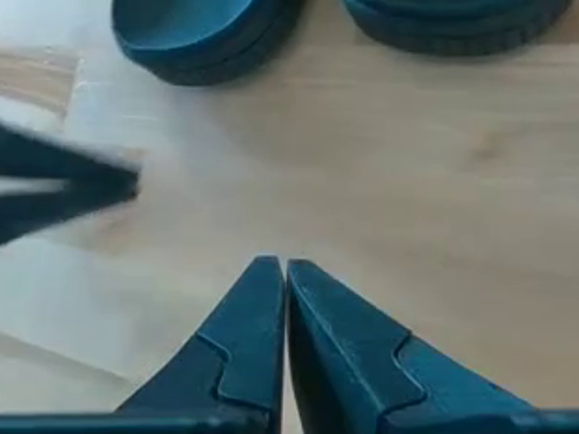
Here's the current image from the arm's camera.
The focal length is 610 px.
Out of the spot at pixel (427, 79) and the spot at pixel (196, 146), the one further from the camera is the spot at pixel (196, 146).
The depth of the spot at pixel (291, 99) is 21.5 centimetres.
The distance from the spot at pixel (71, 97) to the spot at pixel (427, 79) is 15.7 centimetres.
Seen from the camera, the spot at pixel (53, 0) lies at a depth of 27.6 centimetres.
Between the spot at pixel (56, 127) and the spot at pixel (378, 429), the distance is 23.9 centimetres.
